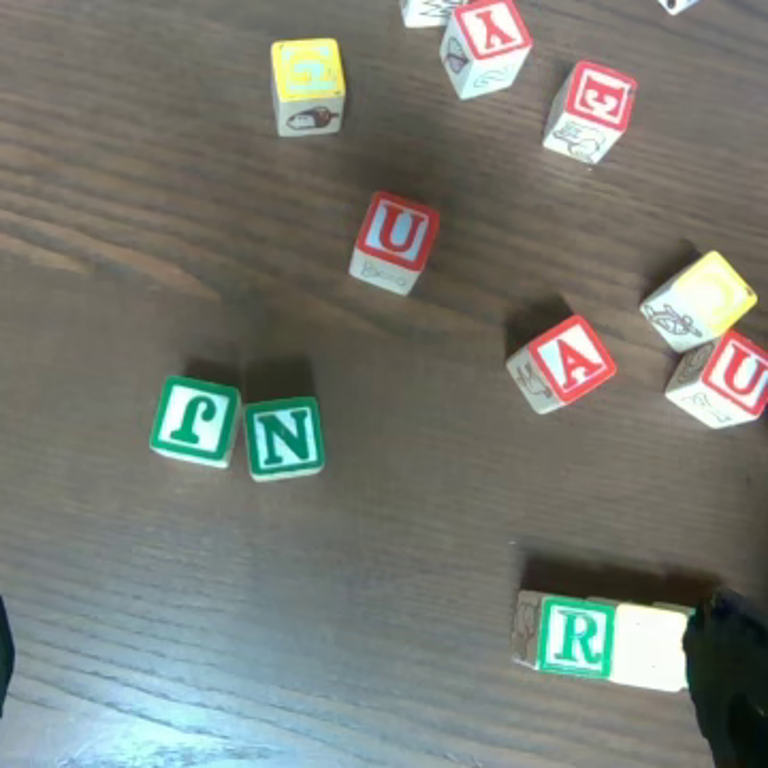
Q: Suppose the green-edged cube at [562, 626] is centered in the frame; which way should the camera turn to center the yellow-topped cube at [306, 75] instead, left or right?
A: left
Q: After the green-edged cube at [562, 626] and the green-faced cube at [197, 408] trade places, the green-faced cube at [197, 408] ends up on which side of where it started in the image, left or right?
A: right
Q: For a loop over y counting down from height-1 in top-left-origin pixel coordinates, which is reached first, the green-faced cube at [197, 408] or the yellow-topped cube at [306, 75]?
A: the green-faced cube
